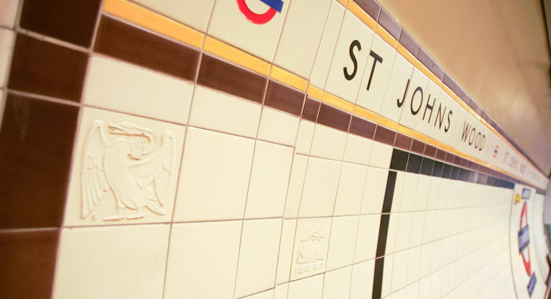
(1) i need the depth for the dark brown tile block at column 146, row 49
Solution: The dark brown tile block at column 146, row 49 sits about 479 mm away.
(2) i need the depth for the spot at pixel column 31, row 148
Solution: The spot at pixel column 31, row 148 sits about 402 mm away.
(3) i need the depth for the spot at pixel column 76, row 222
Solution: The spot at pixel column 76, row 222 sits about 442 mm away.
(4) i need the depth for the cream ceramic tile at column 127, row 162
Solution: The cream ceramic tile at column 127, row 162 sits about 478 mm away.
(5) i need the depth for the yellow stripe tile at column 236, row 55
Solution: The yellow stripe tile at column 236, row 55 sits about 584 mm away.
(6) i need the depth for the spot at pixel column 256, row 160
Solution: The spot at pixel column 256, row 160 sits about 647 mm away.
